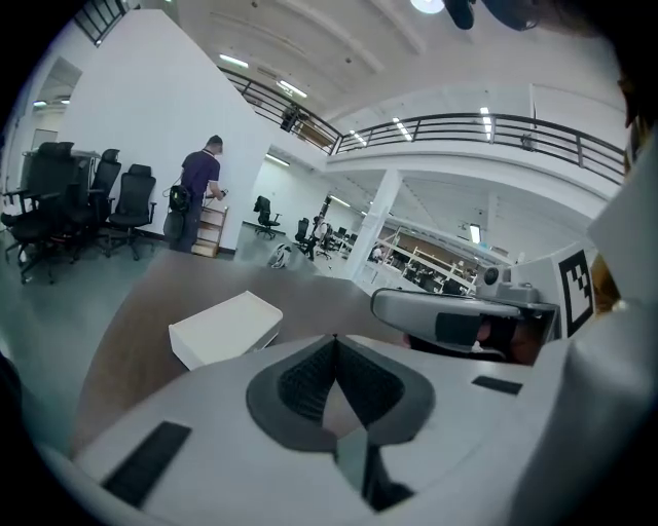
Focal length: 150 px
What is the distance between the camera and the box near [223, 330], in feet?
About 0.9 ft.
Quick one: the spot at pixel [192, 325] nearer the lens than the standing person near [199, 204]?
Yes.
What is the distance between the camera and the spot at pixel [236, 209], in feet?
About 7.2 ft.
Is it more than 5.5 ft from the camera to the spot at pixel [288, 121]?
Yes.
What's the depth to the spot at pixel [344, 207], in feet?
About 20.5 ft.
Distance of the spot at pixel [294, 167] from the lens, in feet?
About 15.8 ft.
the spot at pixel [262, 272] further than 1 ft from cam
Yes.
What's the range from the camera to the spot at pixel [273, 119], in feet?
About 9.8 ft.
